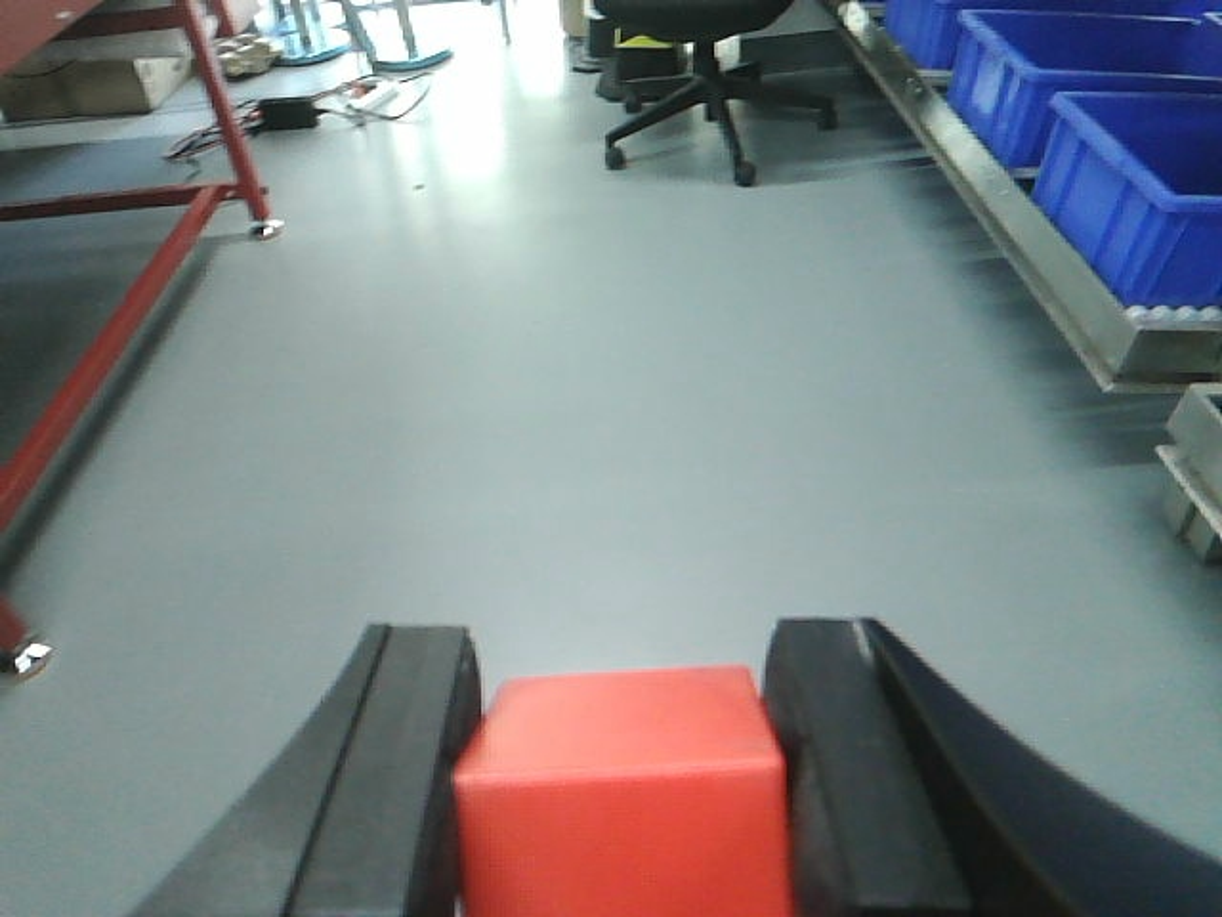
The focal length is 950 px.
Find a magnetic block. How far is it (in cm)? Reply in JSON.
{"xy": [625, 805], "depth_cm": 10.0}
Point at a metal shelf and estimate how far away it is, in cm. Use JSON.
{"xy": [1012, 230], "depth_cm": 150.9}
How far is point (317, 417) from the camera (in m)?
1.828
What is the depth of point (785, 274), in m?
2.034
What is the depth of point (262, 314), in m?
2.150
